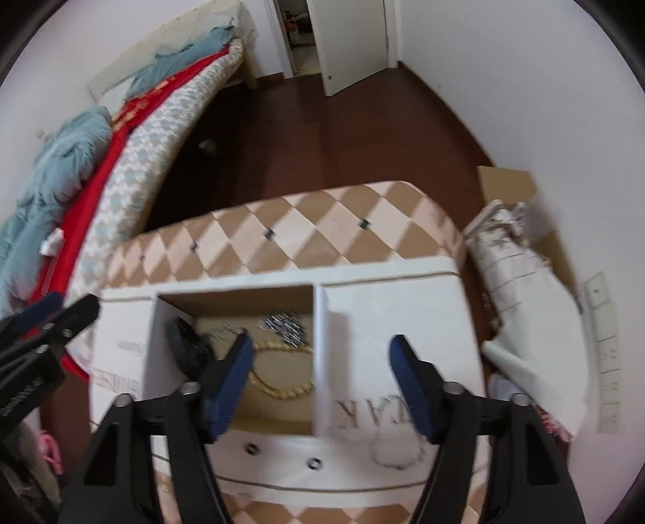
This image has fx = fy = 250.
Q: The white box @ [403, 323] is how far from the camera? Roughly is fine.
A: 245 mm
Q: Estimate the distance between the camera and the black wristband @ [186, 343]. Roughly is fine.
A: 221 mm
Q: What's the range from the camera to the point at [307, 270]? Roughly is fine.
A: 288 mm
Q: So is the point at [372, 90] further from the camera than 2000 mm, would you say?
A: no
